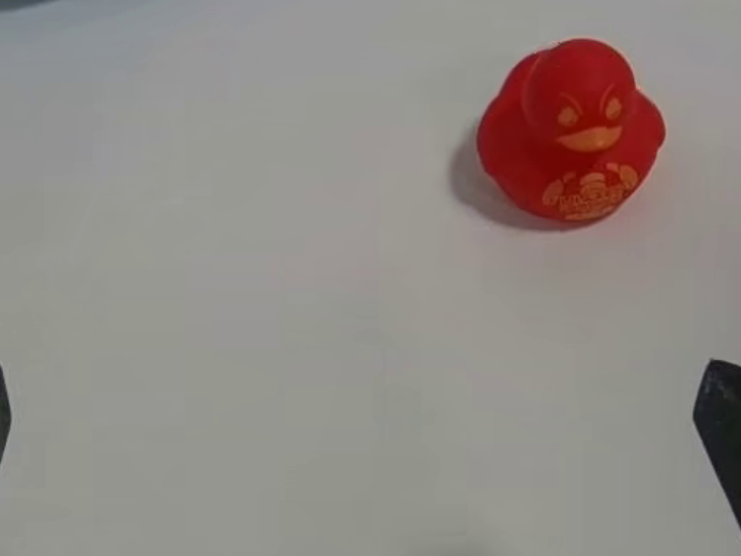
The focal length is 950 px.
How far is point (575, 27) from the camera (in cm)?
29.4
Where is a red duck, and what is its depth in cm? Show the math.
Location: (567, 138)
Edge pixels: (514, 69), (627, 197)
Apparent size = sqrt((627 - 514)^2 + (197 - 69)^2) = 171 px
Physical size ≈ 4.2 cm
Depth = focal length * physical size / apparent size = 950 * 4.2 / 171 = 23.3 cm
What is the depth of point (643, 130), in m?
0.227
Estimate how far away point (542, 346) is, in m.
0.219
